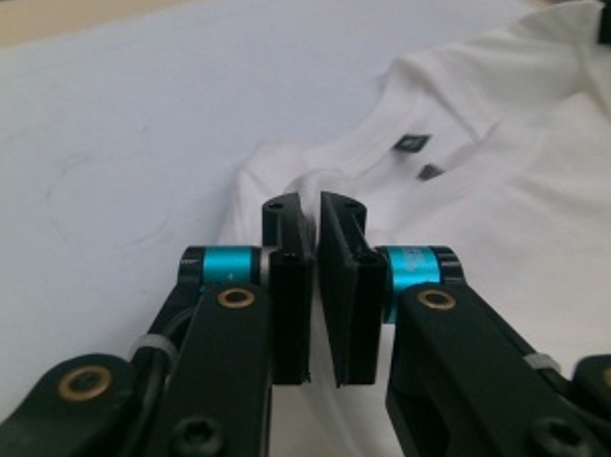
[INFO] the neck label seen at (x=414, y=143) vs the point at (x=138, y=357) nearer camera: the point at (x=138, y=357)
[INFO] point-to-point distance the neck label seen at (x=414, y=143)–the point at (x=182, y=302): 0.196 metres
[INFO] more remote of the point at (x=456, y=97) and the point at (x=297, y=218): the point at (x=456, y=97)
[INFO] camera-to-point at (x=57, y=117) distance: 0.194 metres
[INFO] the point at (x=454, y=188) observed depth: 0.227 metres
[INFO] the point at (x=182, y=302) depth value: 0.081 metres
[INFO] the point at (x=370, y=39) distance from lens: 0.317 metres
